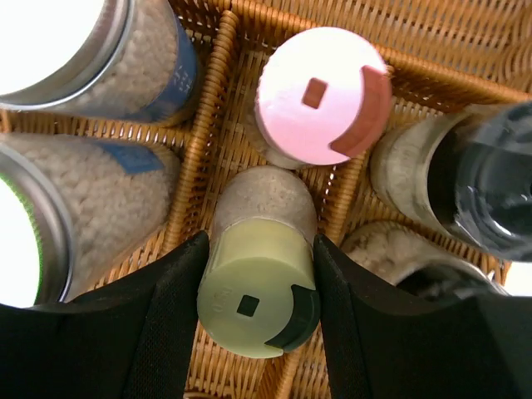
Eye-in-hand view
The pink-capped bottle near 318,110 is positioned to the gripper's right.
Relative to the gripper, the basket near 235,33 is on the left.
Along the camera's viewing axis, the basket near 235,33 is 7 inches out.
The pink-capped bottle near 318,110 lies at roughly 4 inches from the camera.
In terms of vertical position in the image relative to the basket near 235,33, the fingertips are further down.
